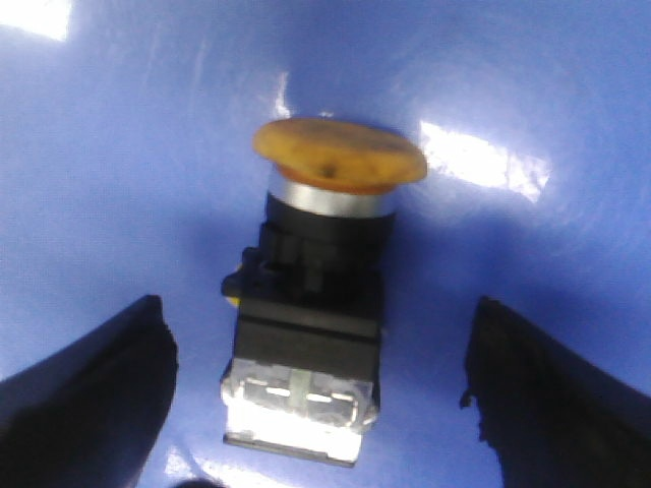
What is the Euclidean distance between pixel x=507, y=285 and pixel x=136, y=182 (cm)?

The distance of pixel x=507, y=285 from pixel x=136, y=182 is about 10.5 centimeters.

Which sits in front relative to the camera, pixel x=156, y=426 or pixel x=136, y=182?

Of pixel x=156, y=426 and pixel x=136, y=182, the one in front from the camera's view is pixel x=156, y=426.

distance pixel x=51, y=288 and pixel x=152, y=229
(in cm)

Measured in 3D, the distance from pixel x=51, y=288 to pixel x=152, y=229 is 3.7 centimeters.

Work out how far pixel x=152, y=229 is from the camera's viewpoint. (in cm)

Along the camera's viewing axis, pixel x=152, y=229 is 14.1 centimeters out.

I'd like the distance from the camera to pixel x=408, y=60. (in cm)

The distance between the lens and pixel x=408, y=60 is 12.6 centimeters.

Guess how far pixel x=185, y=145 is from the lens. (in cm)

The camera sees pixel x=185, y=145 at a depth of 13.5 centimeters.

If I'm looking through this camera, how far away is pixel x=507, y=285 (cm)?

The distance from the camera to pixel x=507, y=285 comes out to 13.6 centimeters.

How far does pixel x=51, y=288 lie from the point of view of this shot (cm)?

From the viewpoint of this photo, pixel x=51, y=288 is 14.8 centimeters away.

